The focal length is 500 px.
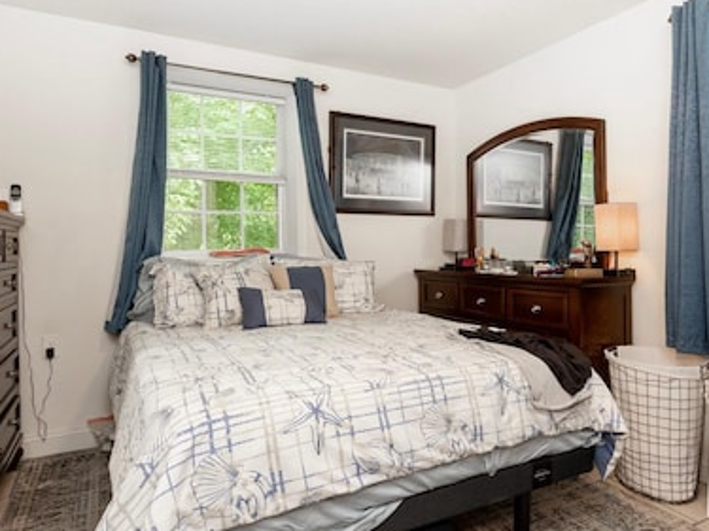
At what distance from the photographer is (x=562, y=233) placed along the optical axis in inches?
128

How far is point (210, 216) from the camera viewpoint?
3521 millimetres

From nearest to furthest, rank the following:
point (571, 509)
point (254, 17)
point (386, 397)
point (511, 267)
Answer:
point (386, 397) → point (571, 509) → point (254, 17) → point (511, 267)

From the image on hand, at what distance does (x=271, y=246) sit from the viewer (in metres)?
3.74

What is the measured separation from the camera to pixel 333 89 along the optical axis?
380 centimetres

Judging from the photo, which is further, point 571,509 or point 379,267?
point 379,267

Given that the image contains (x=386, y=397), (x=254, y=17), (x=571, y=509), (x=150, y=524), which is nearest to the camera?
(x=150, y=524)

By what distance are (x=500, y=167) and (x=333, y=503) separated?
9.67ft

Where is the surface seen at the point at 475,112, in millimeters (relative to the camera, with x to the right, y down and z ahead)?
(1024, -1290, 4089)

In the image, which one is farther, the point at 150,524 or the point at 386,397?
the point at 386,397

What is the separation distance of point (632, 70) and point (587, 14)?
44 cm

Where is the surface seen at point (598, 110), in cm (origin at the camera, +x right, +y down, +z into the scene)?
(152, -97, 299)

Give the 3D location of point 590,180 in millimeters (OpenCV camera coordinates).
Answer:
(1487, -538, 3042)

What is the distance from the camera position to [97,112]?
10.2ft

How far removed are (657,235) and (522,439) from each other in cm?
160

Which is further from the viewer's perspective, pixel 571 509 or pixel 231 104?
pixel 231 104

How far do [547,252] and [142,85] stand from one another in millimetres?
2831

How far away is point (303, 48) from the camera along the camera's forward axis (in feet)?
11.2

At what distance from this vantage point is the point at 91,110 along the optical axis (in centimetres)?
310

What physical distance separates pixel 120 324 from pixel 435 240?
2504mm

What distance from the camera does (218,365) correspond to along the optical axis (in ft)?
6.00

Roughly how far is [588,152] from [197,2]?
249cm

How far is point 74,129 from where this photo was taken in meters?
3.06
